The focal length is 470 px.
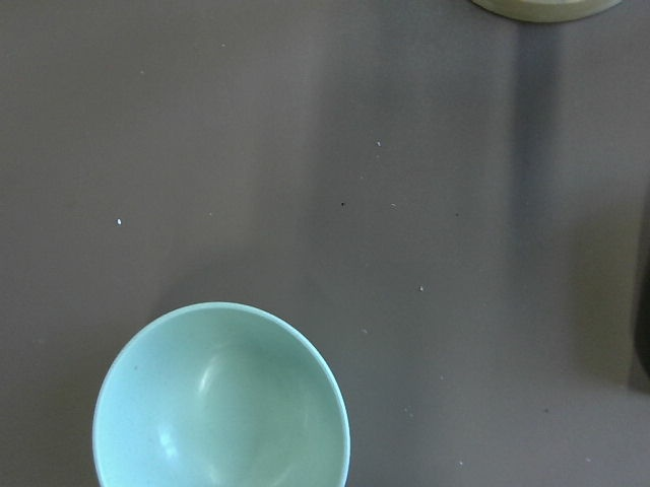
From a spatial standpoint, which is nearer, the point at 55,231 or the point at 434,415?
the point at 434,415

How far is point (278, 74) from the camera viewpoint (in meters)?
0.285

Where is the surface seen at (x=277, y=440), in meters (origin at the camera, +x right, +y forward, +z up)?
(-0.028, 0.267, -0.113)

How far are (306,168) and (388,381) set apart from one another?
0.131m

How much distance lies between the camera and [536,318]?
0.254 metres

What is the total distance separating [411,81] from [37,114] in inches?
9.53

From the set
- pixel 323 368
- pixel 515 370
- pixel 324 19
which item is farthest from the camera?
pixel 324 19

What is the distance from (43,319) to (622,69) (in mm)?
372

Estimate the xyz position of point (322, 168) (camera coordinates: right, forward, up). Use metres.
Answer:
(-0.002, 0.277, 0.043)

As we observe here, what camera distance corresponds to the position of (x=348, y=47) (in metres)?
0.280

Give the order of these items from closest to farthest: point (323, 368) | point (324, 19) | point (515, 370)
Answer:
point (323, 368) → point (515, 370) → point (324, 19)

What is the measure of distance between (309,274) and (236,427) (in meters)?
0.097

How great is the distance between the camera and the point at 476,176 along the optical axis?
0.264m

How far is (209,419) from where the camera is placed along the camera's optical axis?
271 mm

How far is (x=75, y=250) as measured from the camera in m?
0.296

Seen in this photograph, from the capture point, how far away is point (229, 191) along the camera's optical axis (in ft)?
0.933

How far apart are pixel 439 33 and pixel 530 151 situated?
8.6 centimetres

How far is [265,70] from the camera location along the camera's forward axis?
0.287 meters

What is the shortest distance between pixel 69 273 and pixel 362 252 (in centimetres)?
18.4

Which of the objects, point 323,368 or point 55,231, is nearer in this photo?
point 323,368

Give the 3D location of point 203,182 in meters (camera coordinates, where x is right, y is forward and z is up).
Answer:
(-0.075, 0.287, 0.037)

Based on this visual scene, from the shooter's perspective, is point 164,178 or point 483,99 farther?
point 164,178

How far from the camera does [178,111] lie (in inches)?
11.53
